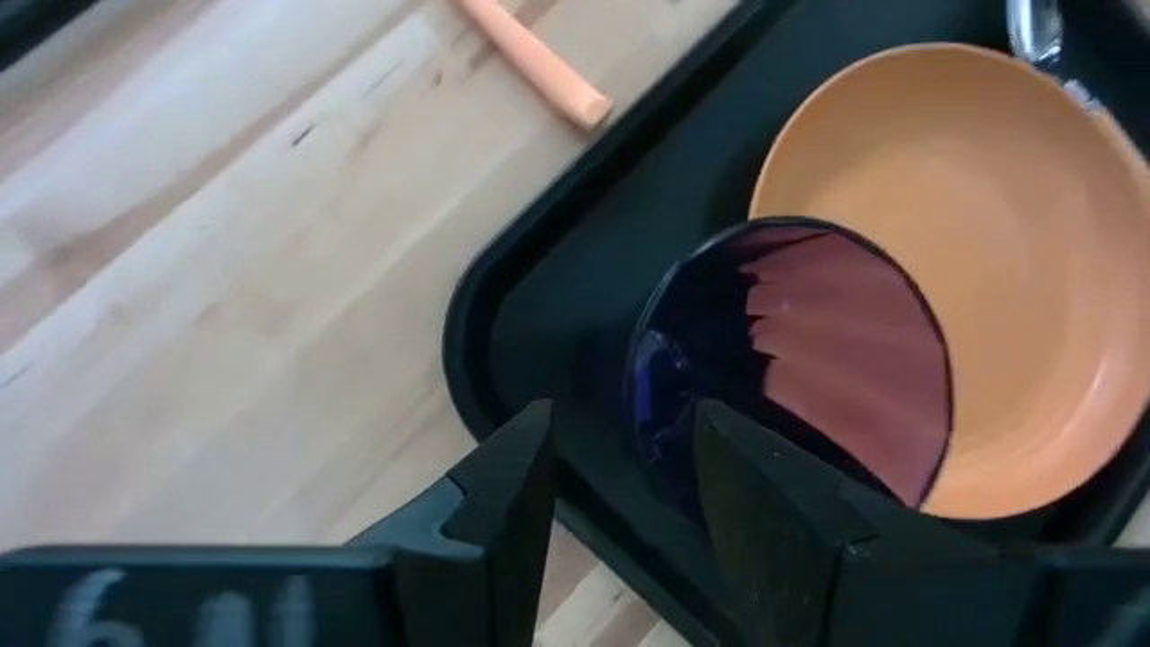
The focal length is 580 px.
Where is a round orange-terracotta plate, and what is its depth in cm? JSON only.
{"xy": [940, 151], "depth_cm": 34.1}
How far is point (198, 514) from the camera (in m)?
0.267
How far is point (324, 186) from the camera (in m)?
0.286
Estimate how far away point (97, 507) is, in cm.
26.0
